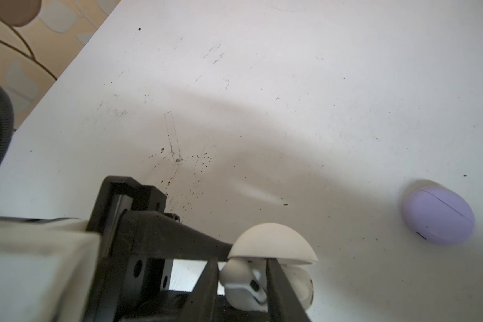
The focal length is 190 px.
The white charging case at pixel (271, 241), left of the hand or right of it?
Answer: right
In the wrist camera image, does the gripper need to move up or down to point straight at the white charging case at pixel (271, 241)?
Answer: up
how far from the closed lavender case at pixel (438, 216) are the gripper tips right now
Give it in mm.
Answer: 196
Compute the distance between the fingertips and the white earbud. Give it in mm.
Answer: 3
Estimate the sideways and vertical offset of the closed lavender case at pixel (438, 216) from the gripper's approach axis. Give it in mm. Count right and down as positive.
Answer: 180, 28
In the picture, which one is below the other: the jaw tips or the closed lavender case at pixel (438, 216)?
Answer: the jaw tips
